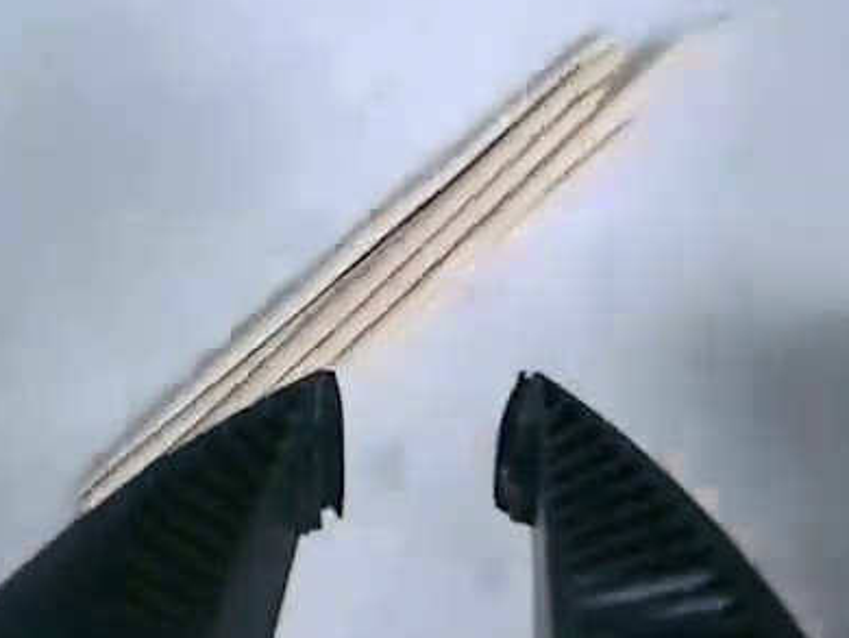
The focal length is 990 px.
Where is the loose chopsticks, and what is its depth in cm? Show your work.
Location: (392, 247)
Endpoints: (349, 234), (406, 303)
Apparent size = sqrt((406 - 349)**2 + (303 - 234)**2) = 89 px
Physical size ~ 2.4 cm
Depth = focal length * physical size / apparent size = 990 * 2.4 / 89 = 26.7 cm
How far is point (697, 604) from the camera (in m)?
0.09
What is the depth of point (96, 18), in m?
0.28
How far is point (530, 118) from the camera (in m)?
0.28
